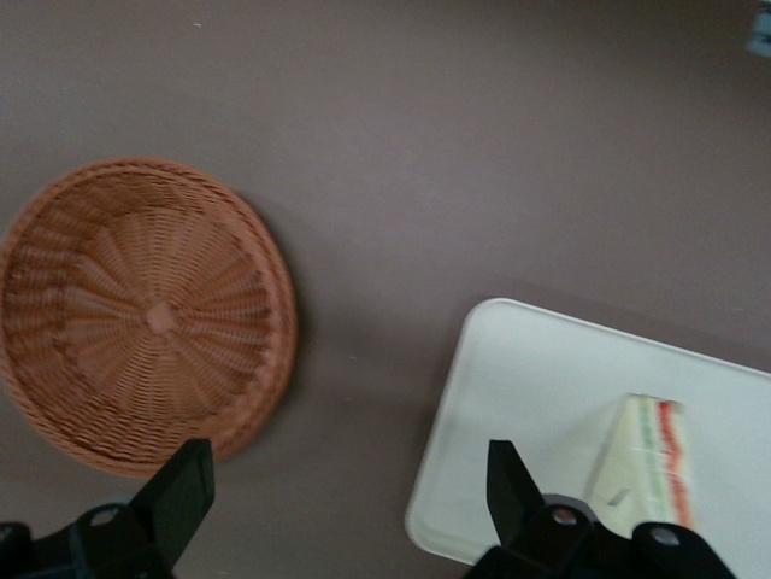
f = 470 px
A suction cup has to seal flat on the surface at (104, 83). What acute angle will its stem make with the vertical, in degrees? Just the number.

0

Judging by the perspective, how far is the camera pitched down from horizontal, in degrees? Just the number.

84

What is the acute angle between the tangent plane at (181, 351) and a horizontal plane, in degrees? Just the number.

0

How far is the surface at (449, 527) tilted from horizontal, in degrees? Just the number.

0

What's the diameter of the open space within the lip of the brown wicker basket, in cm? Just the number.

27.3

